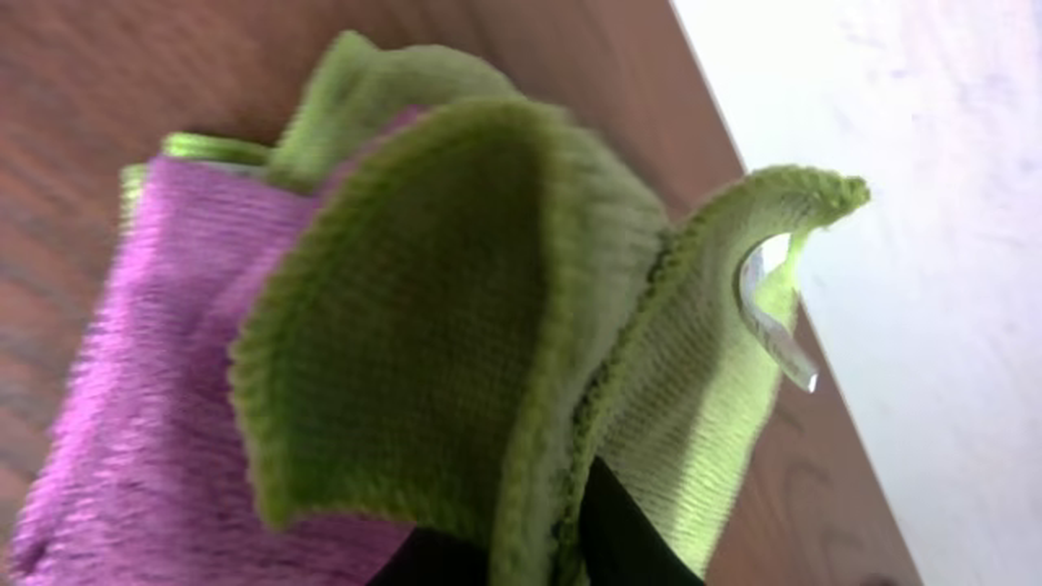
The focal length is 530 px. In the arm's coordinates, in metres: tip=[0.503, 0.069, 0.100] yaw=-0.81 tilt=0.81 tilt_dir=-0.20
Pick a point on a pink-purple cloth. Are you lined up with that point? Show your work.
Pink-purple cloth: pixel (139, 518)
Going straight down, the gripper lands at: (312, 386)
Offset right in the picture ≈ -0.050 m
Offset up in the picture ≈ -0.022 m
Picture right, in the arm's axes = (cos(yaw), sin(yaw)) = (cos(-0.81), sin(-0.81)) = (0.689, -0.724)
Picture up, in the arm's axes = (-sin(yaw), cos(yaw)) = (0.724, 0.689)
Move = offset right · picture right + offset up · picture up = -0.050 · (0.689, -0.724) + (-0.022) · (0.724, 0.689) = (-0.050, 0.021) m
Target = tip + move = (0.503, 0.069) + (-0.050, 0.021) = (0.453, 0.090) m
Distance to move = √((-0.050)² + 0.021²) = 0.054 m
Lined up (within 0.02 m)? 0.054 ≥ 0.02, so no
